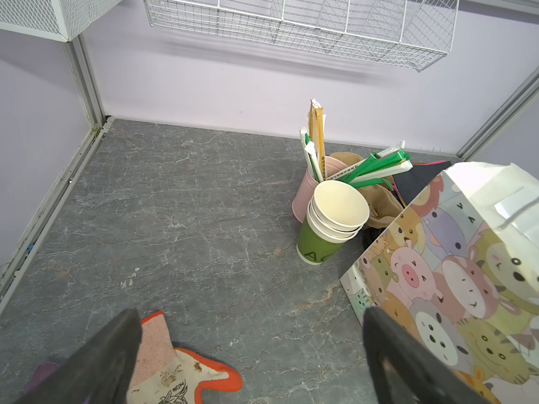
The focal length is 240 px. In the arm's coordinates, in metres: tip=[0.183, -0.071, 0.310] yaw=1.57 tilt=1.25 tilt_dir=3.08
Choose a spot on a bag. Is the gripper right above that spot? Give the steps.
Bag: at (470, 269)
Where the gripper would land: (204, 401)
Offset right in the image ≈ 0.228 m
Offset up in the image ≈ 0.075 m
Image right, in the arm's axes = (cos(yaw), sin(yaw)) = (cos(1.57), sin(1.57)) = (0.001, 1.000)
Image up, in the arm's axes = (-sin(yaw), cos(yaw)) = (-1.000, 0.001)
Move = offset right * image right + offset up * image up = 0.228 * (0.001, 1.000) + 0.075 * (-1.000, 0.001) = (-0.075, 0.228) m
New position = tip + move = (0.183, -0.071) + (-0.075, 0.228) = (0.108, 0.157) m
Length of the move = sqrt((-0.075)^2 + 0.228^2) = 0.240 m
Lined up (within 0.02 m)? 0.240 >= 0.02, so no
